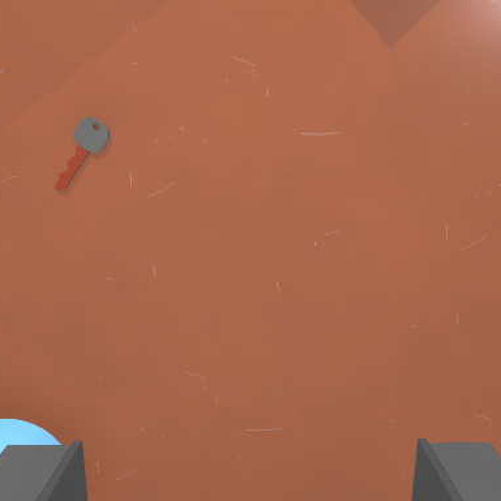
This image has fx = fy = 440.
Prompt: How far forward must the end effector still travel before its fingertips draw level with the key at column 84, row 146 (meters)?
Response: 0.184 m forward.

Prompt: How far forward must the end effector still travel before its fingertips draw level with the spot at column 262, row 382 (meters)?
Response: 0.182 m forward.

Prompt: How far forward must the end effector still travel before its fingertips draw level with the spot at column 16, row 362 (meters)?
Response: 0.182 m forward.

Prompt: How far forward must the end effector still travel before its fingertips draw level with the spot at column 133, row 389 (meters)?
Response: 0.181 m forward.

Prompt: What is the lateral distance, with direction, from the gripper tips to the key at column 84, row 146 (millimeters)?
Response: Looks like 99 mm left.

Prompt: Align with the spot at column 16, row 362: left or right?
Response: Left for the spot at column 16, row 362.

